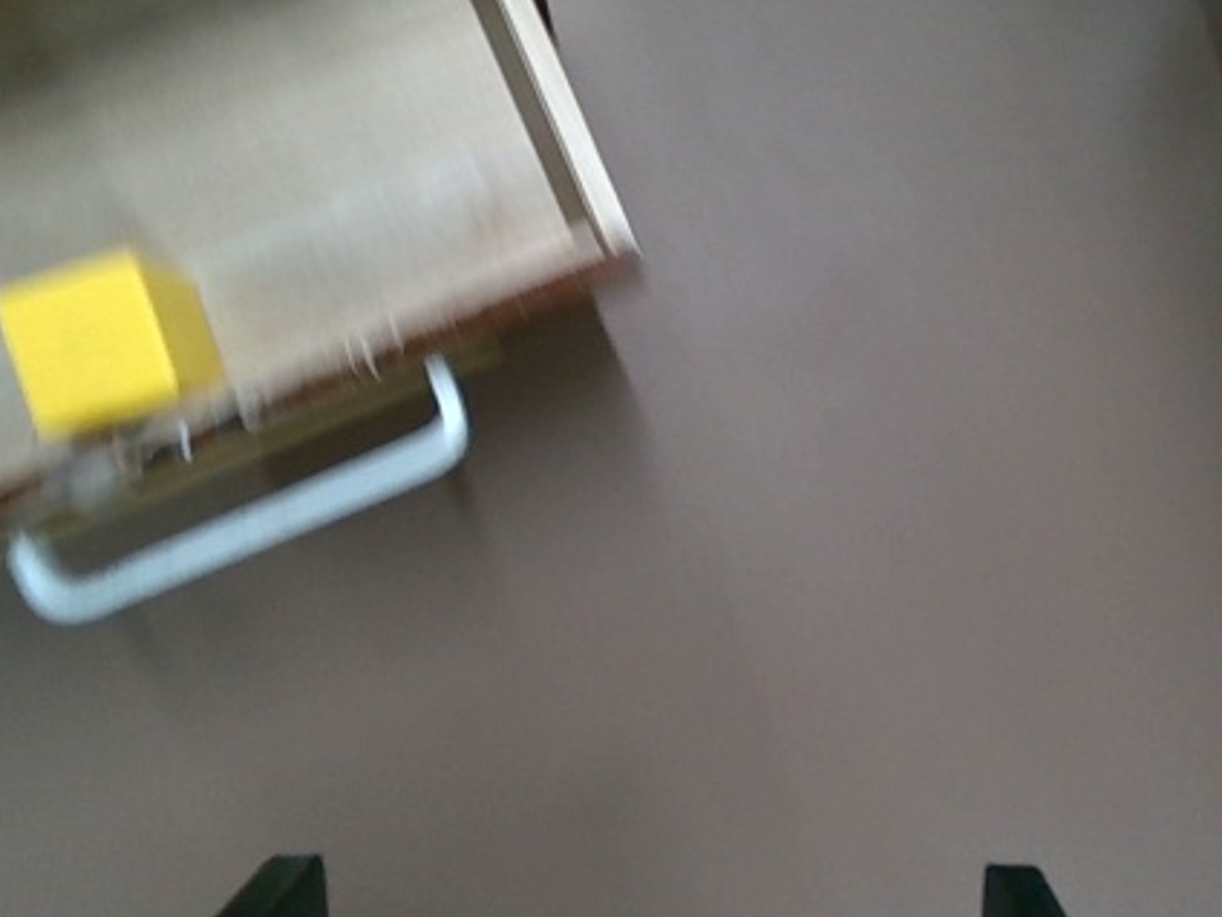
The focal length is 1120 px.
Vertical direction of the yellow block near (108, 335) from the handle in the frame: up
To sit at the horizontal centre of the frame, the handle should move right.
